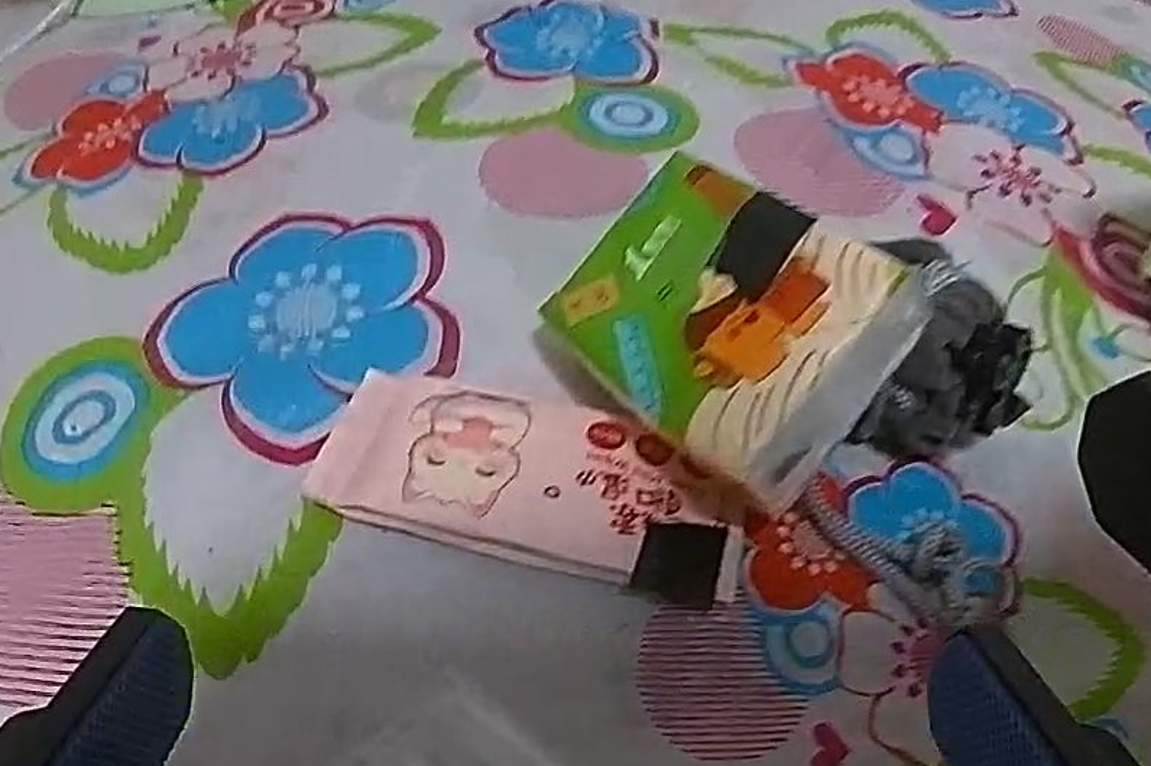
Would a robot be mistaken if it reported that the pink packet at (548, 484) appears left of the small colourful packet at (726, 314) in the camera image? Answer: no
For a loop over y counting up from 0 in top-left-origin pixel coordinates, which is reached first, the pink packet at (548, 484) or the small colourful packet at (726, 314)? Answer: the small colourful packet
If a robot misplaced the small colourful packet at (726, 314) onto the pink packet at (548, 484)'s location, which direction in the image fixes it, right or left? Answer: right
